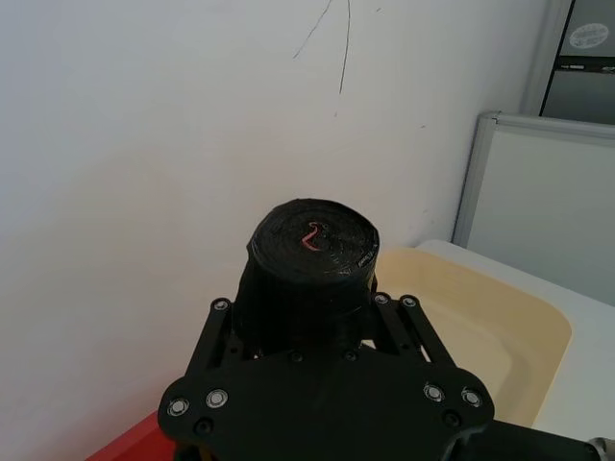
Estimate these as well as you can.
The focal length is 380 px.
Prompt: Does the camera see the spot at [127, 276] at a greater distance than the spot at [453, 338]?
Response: nope

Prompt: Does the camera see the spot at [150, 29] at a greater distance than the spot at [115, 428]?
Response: nope

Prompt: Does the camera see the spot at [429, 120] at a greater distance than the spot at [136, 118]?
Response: yep

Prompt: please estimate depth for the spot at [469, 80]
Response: 725 millimetres

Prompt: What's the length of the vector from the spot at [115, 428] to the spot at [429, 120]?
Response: 628 millimetres

